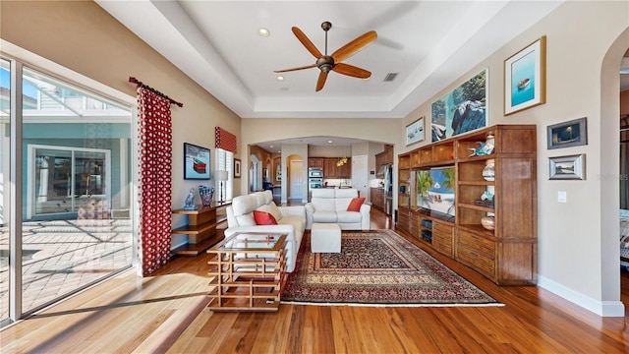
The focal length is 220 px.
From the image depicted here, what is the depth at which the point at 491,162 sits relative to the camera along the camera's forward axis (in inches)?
108

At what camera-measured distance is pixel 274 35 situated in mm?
3119

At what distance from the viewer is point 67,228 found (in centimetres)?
239

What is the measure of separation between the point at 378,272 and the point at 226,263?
185 centimetres

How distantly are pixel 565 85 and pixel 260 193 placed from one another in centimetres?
395

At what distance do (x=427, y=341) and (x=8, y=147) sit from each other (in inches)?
142

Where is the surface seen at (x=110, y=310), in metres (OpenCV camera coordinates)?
(-1.87, 1.22, 2.04)

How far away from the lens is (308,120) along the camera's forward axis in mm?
6031

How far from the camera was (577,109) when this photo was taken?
210 cm

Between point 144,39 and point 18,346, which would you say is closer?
point 18,346

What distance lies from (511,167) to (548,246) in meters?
0.90

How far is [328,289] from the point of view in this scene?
239cm

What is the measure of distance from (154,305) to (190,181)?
2.17 m

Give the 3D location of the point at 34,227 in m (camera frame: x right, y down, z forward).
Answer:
(-2.57, 0.47, 2.05)

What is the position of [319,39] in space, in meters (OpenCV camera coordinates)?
(0.08, -2.00, 3.25)

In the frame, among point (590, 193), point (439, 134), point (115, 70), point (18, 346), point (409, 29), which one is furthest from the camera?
point (439, 134)

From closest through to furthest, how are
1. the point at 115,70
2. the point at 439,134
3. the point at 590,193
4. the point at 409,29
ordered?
the point at 590,193, the point at 115,70, the point at 409,29, the point at 439,134

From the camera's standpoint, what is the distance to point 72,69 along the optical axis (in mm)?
2035

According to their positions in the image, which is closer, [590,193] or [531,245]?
[590,193]

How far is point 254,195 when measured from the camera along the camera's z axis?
136 inches

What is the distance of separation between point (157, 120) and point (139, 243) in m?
1.58

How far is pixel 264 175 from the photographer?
12078mm

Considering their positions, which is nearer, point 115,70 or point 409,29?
point 115,70
